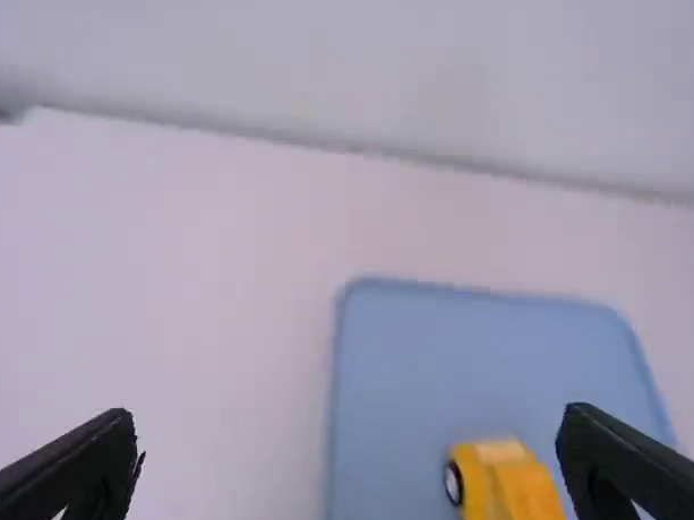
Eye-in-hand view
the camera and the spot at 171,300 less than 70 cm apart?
Yep
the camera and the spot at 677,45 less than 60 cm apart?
Yep
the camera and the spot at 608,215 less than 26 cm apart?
Nope
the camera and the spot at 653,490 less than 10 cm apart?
Yep
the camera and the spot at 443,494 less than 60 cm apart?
Yep
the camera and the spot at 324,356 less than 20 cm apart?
Nope
